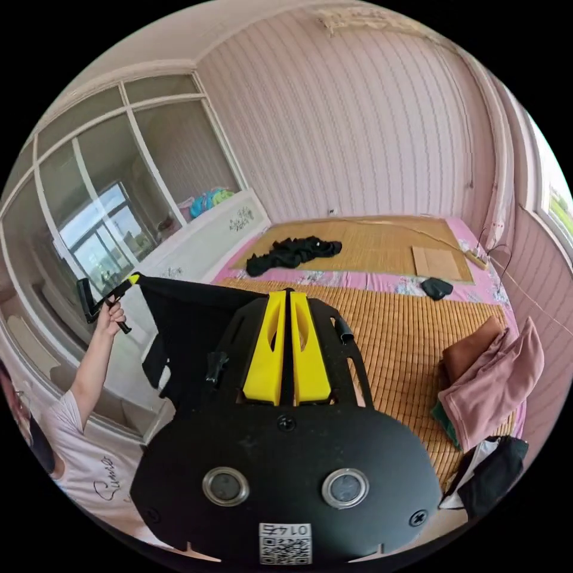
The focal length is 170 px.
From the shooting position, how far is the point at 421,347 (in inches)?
23.36

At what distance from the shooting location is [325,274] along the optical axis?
1156 mm

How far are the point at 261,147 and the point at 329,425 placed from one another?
228.9cm

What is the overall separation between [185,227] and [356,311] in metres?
1.610

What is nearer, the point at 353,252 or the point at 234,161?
the point at 353,252

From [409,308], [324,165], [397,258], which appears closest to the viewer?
[409,308]

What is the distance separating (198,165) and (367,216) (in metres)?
2.479

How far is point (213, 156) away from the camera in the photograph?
1.707 m

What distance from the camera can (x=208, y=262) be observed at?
1.582m

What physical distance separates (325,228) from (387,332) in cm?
129.0

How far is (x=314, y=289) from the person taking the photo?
109.4 cm

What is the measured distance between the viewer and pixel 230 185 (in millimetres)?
2000

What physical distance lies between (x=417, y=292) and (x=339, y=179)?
1.418 metres

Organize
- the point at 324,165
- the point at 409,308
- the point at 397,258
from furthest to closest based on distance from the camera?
the point at 324,165 > the point at 397,258 > the point at 409,308

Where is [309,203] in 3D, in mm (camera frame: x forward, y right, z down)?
(1864, 266, -1080)

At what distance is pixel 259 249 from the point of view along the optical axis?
1.767 meters

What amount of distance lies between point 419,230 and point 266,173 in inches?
71.17

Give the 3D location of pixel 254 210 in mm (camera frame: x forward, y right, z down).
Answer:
(2010, -432, -1073)

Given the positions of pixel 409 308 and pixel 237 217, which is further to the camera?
pixel 237 217

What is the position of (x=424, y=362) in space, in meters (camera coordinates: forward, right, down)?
(0.542, 0.591, 0.302)

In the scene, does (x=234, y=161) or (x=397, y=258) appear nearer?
(x=397, y=258)

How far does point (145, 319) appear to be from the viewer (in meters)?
1.110

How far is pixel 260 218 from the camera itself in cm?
209.8
